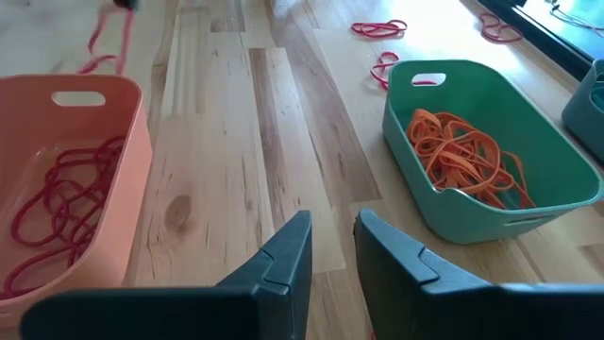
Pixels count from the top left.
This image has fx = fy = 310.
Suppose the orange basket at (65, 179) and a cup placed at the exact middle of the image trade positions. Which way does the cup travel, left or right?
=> left
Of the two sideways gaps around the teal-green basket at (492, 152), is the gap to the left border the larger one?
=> yes
